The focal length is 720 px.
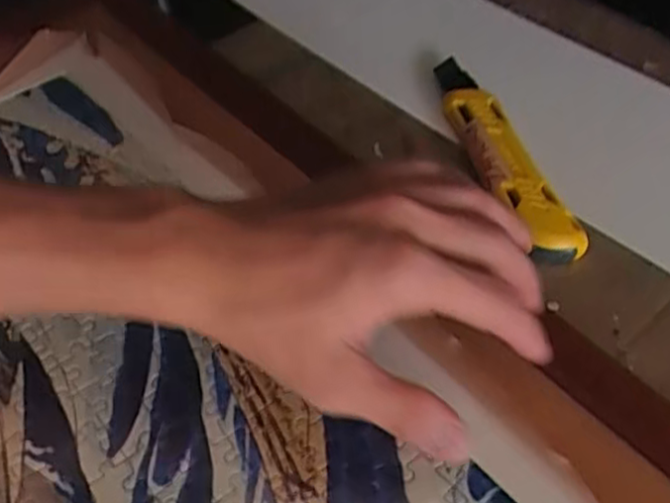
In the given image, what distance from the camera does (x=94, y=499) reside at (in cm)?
28.4

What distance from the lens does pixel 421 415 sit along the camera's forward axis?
260mm

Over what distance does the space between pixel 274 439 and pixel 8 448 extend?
10.9 centimetres

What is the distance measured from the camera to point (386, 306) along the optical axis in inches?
9.71

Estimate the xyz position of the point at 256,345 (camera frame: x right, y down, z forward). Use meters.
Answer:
(-0.027, 0.032, 0.243)

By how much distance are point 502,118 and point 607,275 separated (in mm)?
112

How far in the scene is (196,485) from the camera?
28.7 centimetres

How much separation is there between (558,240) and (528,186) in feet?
0.11

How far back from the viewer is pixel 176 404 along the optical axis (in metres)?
0.31

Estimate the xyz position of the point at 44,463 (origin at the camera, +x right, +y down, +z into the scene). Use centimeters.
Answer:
(-11.8, 8.7, 29.2)

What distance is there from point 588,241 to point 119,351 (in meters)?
0.24

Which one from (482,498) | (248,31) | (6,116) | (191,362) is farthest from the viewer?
(248,31)

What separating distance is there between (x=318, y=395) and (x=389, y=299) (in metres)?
0.04

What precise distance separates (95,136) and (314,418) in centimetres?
21.8

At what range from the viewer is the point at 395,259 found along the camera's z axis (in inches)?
9.53

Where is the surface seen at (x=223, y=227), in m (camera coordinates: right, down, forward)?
(-0.039, -0.008, 0.250)

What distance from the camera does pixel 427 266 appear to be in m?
0.24

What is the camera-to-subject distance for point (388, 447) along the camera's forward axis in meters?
0.30

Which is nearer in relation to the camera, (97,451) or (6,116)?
(97,451)

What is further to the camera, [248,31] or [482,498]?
[248,31]

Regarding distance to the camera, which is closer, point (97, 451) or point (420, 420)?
point (420, 420)

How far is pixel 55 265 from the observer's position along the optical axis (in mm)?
240

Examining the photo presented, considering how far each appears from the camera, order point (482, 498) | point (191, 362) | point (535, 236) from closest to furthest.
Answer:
point (482, 498) < point (191, 362) < point (535, 236)
